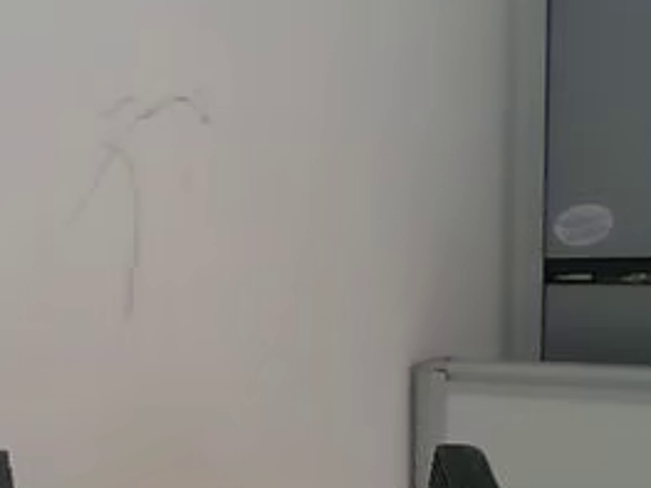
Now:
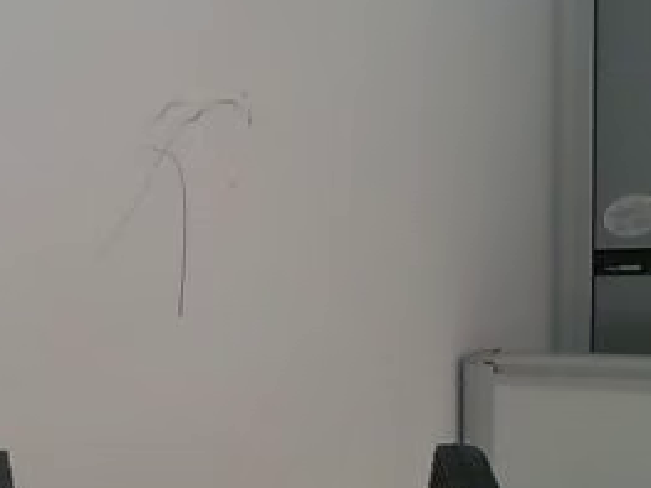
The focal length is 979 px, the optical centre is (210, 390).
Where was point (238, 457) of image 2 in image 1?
[191, 464]
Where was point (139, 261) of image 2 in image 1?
[89, 260]
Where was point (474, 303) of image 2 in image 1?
[427, 310]
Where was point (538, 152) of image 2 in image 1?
[490, 160]
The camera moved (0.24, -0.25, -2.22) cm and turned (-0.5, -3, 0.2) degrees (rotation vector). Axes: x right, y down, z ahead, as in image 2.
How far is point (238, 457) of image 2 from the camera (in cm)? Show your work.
In image 1: (191, 464)
Lens distortion: small
Corrected for the turn = (191, 464) rotated by (0.5, 3, -0.2) degrees = (243, 455)
Parallax in x = 243 - 238 = 5 px, too small to triangulate
Depth by eye: about 72.5 cm
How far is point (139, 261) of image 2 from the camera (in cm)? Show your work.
In image 1: (89, 260)
Lens distortion: small
Corrected for the turn = (89, 260) rotated by (0.5, 3, -0.2) degrees = (140, 252)
Parallax in y = 252 - 261 = -9 px, too small to triangulate
Depth by eye: about 62.1 cm
